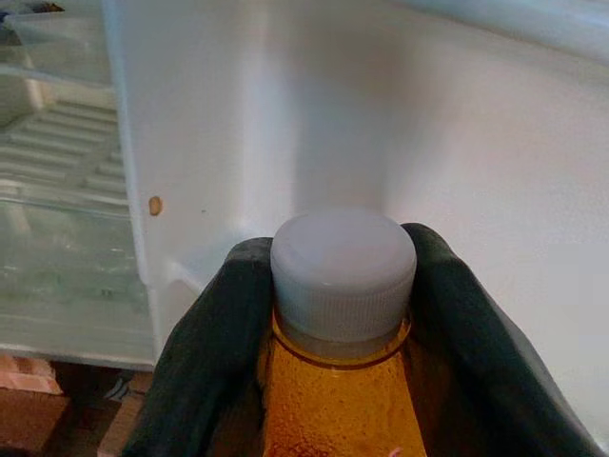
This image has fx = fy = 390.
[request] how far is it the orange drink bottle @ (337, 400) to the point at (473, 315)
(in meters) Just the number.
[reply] 0.032
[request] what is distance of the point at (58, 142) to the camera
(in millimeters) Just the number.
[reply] 560
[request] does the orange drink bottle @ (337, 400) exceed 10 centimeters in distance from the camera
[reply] No
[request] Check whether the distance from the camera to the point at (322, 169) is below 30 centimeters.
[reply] Yes
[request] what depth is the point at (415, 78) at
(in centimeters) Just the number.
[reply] 16.3
